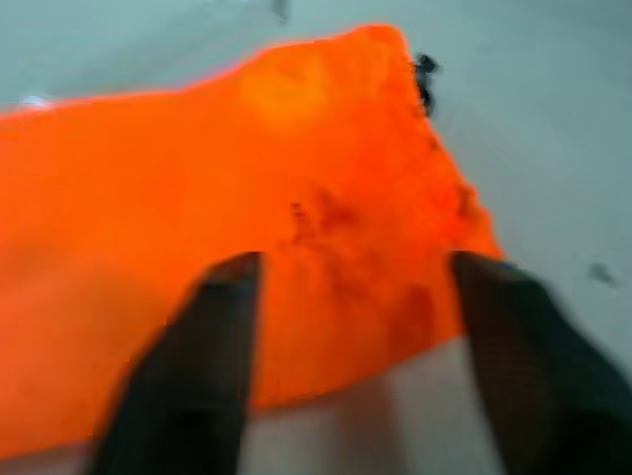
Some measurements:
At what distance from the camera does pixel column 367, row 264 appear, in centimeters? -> 12.7 centimeters.
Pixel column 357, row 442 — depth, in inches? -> 4.2 inches.
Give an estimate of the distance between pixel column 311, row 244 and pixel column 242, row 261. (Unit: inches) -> 1.4 inches.
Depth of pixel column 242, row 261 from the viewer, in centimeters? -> 10.0 centimeters.
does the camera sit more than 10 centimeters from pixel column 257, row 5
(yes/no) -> Yes.
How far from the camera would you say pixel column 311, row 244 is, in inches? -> 5.2 inches.
